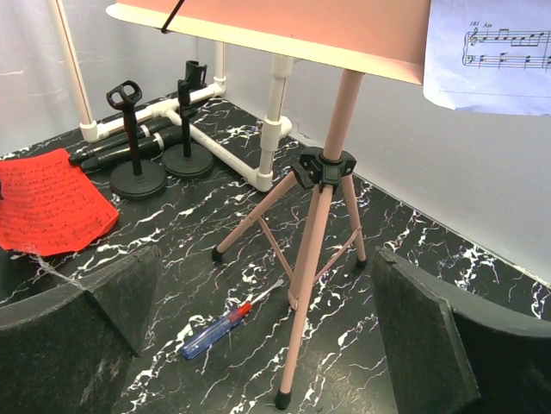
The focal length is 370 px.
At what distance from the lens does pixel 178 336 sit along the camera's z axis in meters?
0.550

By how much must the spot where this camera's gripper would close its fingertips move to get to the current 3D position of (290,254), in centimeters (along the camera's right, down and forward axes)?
(3.3, 6.7, 53.5)

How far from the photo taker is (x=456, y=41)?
241 mm

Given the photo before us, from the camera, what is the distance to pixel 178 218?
28.18 inches

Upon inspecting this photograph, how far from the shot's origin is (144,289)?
0.437ft

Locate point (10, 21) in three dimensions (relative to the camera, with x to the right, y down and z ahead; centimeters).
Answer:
(-49.5, -34.5, 70.5)

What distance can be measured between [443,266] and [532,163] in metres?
0.239

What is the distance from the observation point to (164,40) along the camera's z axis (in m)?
0.973

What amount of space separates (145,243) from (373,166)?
519mm

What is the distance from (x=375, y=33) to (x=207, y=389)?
469mm

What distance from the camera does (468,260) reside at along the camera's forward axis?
2.362 feet

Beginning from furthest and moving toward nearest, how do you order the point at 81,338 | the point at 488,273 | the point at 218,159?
the point at 218,159 → the point at 488,273 → the point at 81,338

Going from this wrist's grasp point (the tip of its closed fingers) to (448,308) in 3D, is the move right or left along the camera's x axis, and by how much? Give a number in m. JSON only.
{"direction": "right", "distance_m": 0.044}

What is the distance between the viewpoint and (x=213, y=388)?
0.503 meters

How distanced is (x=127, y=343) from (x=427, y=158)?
75.4cm

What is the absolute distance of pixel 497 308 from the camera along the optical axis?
8.4 cm

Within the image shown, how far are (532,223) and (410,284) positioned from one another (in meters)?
0.731

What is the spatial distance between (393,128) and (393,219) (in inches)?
7.61

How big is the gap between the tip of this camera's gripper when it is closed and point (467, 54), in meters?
0.198

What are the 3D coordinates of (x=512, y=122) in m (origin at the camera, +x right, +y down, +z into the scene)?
(0.411, -0.147, 0.634)

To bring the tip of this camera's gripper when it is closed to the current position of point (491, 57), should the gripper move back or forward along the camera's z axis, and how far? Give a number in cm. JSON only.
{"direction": "forward", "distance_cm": 8.7}

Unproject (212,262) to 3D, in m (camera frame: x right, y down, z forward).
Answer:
(-0.110, 0.097, 0.650)

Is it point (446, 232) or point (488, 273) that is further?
point (446, 232)

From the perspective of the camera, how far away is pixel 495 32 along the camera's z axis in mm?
234

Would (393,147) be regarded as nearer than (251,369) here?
No

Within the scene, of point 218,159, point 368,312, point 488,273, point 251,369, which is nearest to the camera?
point 251,369
